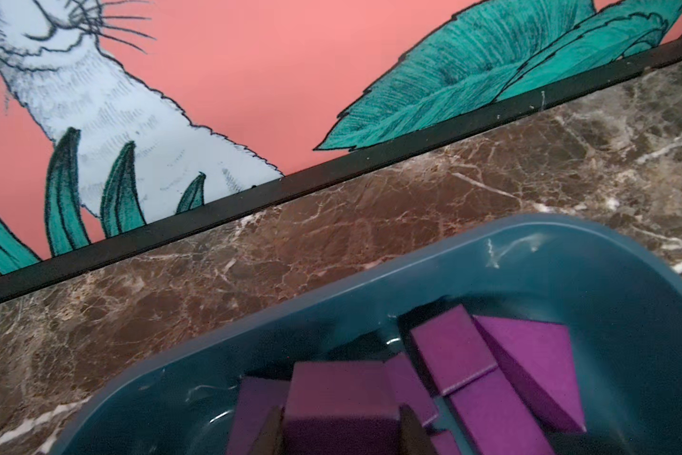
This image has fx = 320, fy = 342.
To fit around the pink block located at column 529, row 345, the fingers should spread 2.9 centimetres.
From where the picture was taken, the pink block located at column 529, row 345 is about 14.3 centimetres away.
